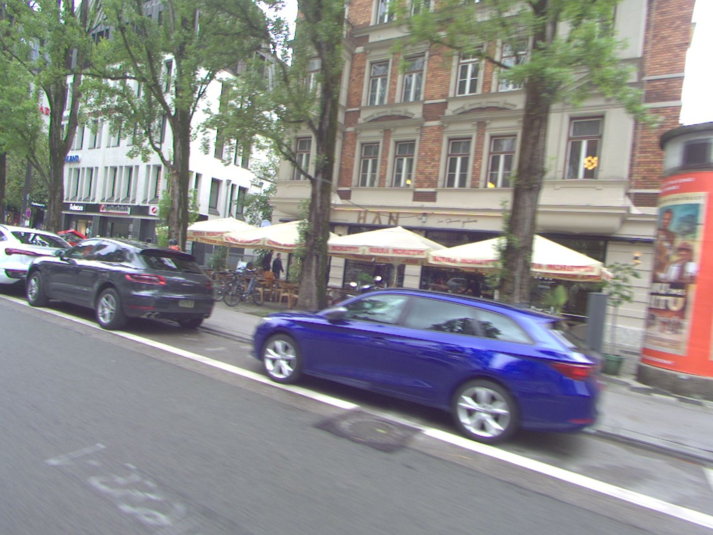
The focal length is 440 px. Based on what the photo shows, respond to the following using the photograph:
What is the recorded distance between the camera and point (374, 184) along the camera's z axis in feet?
65.0

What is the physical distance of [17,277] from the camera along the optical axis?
33.9 feet

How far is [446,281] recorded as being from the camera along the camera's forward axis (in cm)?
2455

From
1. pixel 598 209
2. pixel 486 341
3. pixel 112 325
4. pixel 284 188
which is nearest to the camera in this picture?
pixel 486 341

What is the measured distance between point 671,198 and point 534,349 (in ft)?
19.6

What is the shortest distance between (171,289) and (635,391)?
841 centimetres

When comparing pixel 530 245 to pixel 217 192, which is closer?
pixel 530 245

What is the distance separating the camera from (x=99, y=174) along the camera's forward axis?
3280cm

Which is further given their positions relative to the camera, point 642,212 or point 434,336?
point 642,212

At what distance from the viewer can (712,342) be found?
7564mm

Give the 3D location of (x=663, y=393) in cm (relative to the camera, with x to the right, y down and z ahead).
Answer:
(546, 215, 771)

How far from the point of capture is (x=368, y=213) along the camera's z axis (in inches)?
788

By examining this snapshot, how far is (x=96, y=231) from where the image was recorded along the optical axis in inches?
1282

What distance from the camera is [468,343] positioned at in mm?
4701

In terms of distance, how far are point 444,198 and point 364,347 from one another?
13849mm

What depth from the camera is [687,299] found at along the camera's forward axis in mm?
7717

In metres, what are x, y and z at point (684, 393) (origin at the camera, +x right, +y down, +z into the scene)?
(5.75, 2.13, 7.59)

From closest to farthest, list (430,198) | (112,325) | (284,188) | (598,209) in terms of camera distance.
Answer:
1. (112,325)
2. (598,209)
3. (430,198)
4. (284,188)

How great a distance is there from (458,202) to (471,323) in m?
13.6

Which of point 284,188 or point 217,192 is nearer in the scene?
point 284,188

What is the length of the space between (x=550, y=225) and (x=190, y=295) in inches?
461

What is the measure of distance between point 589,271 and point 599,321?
1.75 meters

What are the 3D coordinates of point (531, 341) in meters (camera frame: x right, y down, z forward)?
(1.79, 0.73, 4.47)
